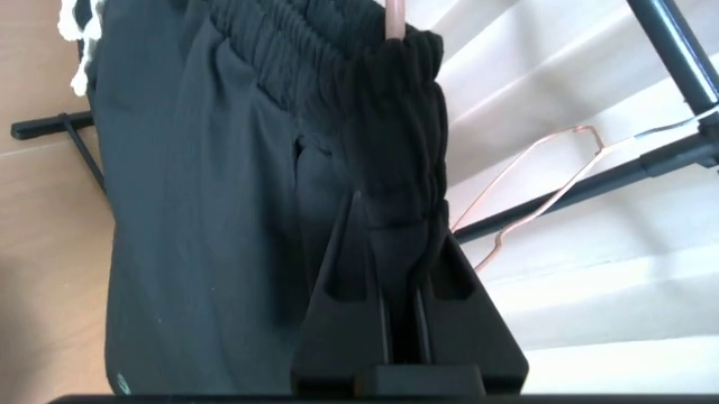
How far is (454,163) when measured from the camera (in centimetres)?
76.3

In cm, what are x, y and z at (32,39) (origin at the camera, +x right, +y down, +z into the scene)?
(-101.5, -50.6, 110.1)

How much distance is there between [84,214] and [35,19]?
673 millimetres

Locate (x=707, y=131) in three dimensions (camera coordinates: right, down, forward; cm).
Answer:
(31.6, -6.4, 32.1)

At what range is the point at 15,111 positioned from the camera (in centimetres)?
100.7

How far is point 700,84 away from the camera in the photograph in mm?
325

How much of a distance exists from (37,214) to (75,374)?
43.5cm

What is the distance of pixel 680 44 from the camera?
326 millimetres

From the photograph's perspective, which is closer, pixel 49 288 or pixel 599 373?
pixel 599 373

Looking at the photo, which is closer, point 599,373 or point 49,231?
point 599,373

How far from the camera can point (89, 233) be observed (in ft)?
3.34

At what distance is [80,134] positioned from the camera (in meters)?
1.09

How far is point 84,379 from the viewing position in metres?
0.90

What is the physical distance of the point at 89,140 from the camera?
1096 millimetres

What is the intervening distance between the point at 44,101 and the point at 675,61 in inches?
57.04

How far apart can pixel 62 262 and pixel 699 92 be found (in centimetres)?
130.3

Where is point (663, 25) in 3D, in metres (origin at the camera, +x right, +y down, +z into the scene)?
(0.284, -0.165, 0.330)

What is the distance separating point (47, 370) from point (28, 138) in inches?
25.09

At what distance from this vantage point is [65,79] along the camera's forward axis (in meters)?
1.12

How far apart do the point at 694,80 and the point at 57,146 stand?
139.4 cm
